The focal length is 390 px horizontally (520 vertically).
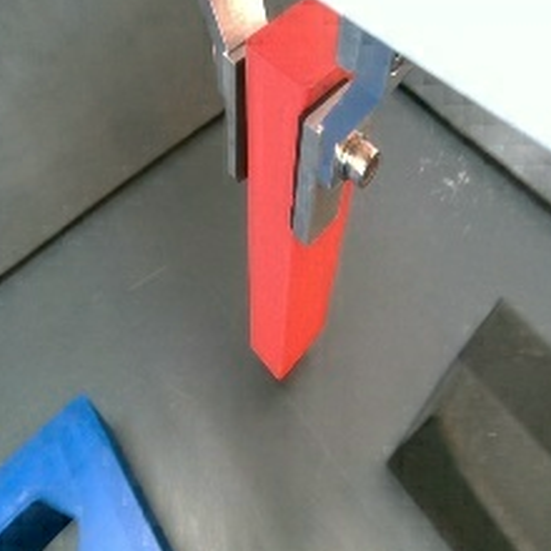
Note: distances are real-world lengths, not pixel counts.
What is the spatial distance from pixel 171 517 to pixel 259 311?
10.5 centimetres

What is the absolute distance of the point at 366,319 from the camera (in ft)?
0.95

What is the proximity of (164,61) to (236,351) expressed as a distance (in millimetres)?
194

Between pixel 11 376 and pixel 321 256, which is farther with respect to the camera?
pixel 11 376

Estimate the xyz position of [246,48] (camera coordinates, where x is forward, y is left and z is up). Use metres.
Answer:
(0.126, 0.009, 0.056)

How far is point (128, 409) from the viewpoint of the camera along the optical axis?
0.819 ft

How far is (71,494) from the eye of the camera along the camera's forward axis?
0.18 m

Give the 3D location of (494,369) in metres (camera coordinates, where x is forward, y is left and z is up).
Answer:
(0.263, -0.143, -0.046)

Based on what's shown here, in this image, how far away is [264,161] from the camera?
14.7cm

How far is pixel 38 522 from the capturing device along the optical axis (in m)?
0.19

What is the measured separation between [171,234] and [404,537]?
8.78 inches

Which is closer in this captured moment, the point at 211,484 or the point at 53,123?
the point at 211,484

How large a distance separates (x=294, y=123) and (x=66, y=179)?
0.773ft

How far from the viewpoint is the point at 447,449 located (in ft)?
0.62

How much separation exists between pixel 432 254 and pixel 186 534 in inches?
9.20

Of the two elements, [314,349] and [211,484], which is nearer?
[211,484]

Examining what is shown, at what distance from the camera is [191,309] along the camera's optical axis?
282mm

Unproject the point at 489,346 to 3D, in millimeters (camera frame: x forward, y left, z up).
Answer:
(263, -140, -35)

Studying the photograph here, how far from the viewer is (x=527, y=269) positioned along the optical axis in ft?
1.04

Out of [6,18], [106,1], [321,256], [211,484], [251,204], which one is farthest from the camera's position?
[106,1]

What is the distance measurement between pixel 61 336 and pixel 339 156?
0.23m

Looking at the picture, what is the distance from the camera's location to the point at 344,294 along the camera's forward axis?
0.30 metres

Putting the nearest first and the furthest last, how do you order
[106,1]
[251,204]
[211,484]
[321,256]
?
[251,204] → [321,256] → [211,484] → [106,1]
